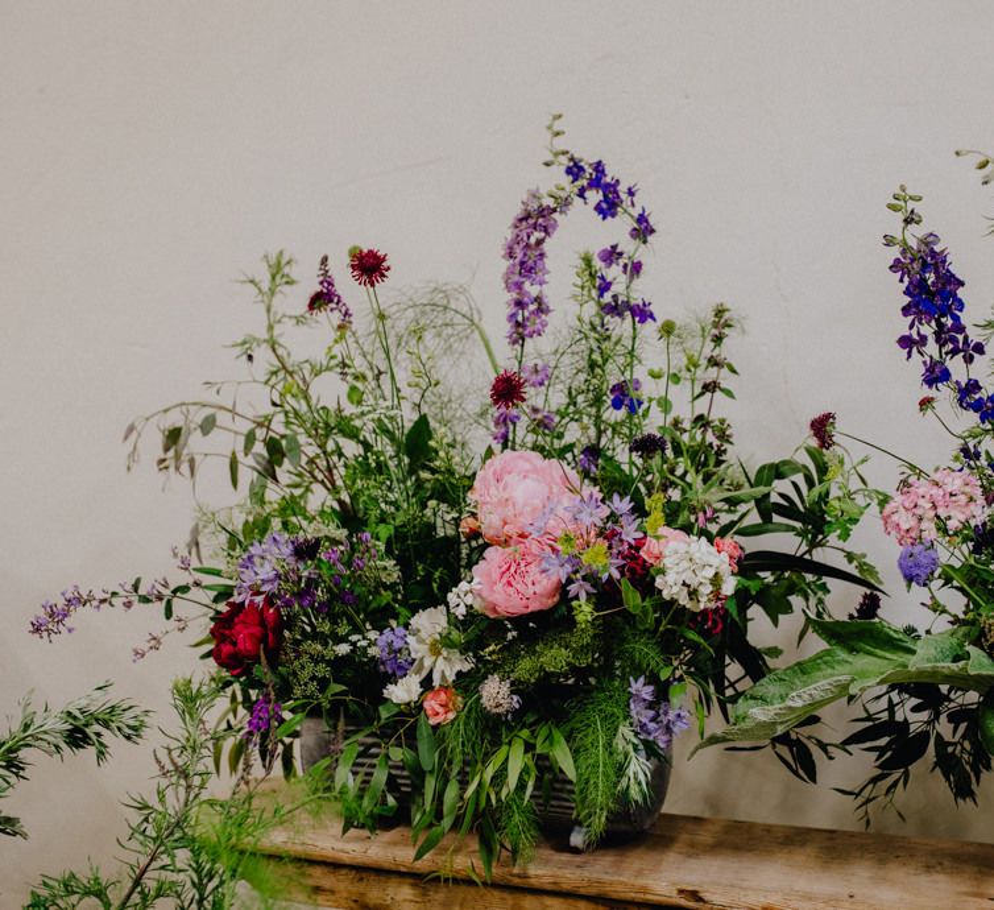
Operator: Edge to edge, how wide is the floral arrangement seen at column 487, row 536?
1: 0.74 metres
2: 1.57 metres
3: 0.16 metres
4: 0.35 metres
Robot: 1
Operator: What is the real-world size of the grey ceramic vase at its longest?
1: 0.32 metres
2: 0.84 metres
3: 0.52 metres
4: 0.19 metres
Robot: 1
